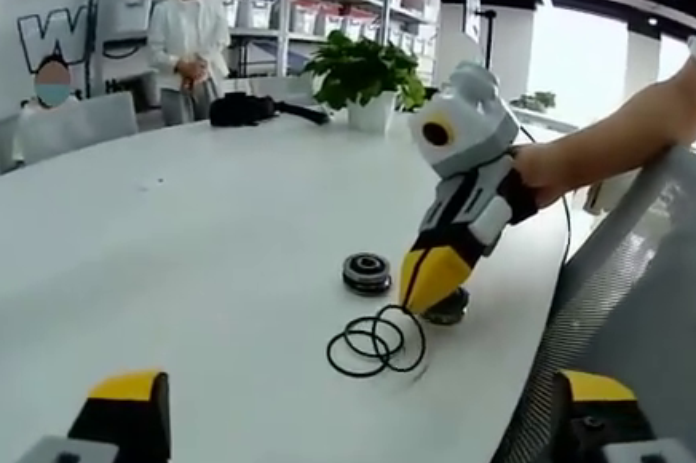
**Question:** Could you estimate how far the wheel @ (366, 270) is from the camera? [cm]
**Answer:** 28.9 cm

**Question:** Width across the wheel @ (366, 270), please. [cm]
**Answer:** 4.1 cm

